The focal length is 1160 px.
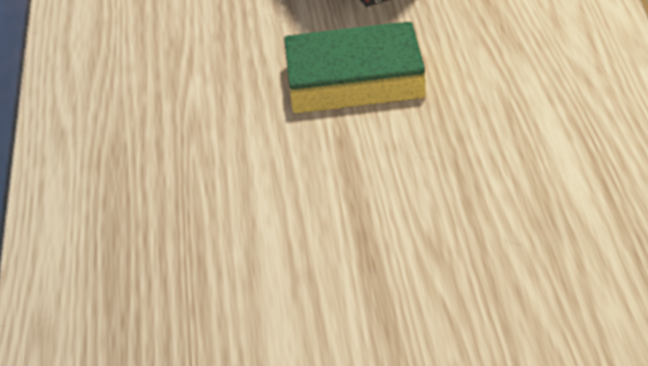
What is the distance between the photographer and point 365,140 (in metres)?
0.88

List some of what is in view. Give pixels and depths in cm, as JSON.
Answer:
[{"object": "sponge", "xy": [354, 67], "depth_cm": 89.8}]

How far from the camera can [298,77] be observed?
89.5 cm

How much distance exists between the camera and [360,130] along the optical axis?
2.909 feet

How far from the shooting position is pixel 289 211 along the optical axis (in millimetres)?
826

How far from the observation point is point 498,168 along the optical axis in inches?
33.09

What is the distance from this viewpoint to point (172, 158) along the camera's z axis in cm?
88.0
